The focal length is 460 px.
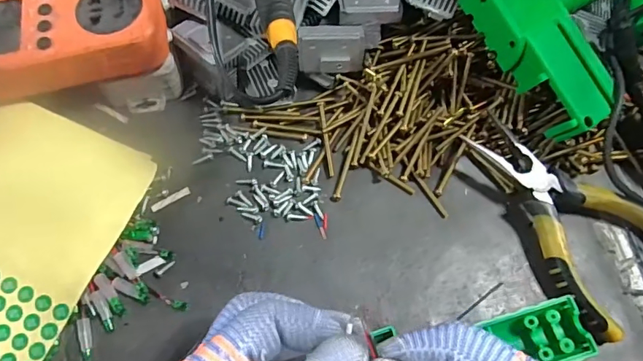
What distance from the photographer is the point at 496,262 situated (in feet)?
0.994

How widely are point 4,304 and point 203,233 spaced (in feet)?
0.402

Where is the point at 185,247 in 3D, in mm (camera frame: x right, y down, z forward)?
(-90, 44, 304)

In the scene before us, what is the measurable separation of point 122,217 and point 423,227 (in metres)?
0.197

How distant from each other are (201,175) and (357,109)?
122 mm

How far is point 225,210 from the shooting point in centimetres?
31.5

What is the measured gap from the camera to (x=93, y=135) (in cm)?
31.3

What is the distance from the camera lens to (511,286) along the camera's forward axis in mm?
297

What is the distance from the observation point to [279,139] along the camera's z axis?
13.16 inches

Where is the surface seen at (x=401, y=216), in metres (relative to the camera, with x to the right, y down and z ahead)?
(0.054, 0.024, 0.315)

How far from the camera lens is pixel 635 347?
0.287 metres

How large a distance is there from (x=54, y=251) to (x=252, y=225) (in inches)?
4.82

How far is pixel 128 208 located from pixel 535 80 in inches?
10.80

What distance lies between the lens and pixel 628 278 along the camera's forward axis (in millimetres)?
303

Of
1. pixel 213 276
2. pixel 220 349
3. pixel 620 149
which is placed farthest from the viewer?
pixel 620 149

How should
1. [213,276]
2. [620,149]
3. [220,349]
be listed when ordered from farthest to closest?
[620,149]
[213,276]
[220,349]

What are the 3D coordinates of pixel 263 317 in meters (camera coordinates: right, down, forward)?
(-0.025, 0.058, 0.196)

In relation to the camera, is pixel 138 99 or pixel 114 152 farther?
pixel 138 99

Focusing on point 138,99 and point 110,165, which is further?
point 138,99

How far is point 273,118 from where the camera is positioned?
1.114ft

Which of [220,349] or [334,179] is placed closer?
[220,349]

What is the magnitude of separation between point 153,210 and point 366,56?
0.607ft

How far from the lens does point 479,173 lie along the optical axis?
330 mm
